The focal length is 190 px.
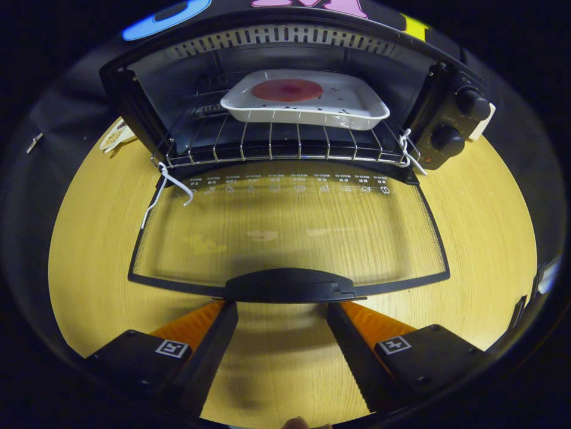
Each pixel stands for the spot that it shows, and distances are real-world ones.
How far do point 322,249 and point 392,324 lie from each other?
10.0 centimetres

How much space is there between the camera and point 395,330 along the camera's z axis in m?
0.079

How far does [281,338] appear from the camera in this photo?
0.448 feet

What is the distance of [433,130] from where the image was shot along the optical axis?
13.3cm

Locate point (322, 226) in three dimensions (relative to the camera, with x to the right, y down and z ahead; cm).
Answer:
(3.5, 1.3, 18.5)

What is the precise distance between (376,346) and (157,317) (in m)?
0.200

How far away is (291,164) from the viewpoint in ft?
0.714

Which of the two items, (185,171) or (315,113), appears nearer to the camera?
(315,113)

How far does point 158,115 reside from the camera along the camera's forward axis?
141mm

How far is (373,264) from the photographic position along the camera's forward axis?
16.6 centimetres

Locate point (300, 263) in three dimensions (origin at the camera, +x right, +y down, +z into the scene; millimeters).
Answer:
(13, 50, 169)

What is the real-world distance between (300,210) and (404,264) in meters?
0.127

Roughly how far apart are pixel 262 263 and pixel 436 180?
26.5 cm

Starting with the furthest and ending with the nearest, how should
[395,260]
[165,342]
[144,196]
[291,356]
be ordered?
[144,196], [395,260], [291,356], [165,342]

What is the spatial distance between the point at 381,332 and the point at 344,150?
0.157 metres

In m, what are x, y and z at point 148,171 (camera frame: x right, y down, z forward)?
(-0.202, -0.075, 0.232)

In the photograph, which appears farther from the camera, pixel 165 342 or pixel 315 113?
pixel 315 113

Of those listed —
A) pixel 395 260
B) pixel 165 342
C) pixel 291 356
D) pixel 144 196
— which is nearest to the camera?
pixel 165 342

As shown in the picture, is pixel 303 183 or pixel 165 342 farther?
pixel 303 183

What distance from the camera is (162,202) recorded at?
0.662ft

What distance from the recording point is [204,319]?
0.103 meters

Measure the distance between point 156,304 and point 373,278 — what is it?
0.723 feet

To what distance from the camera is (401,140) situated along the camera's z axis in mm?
148
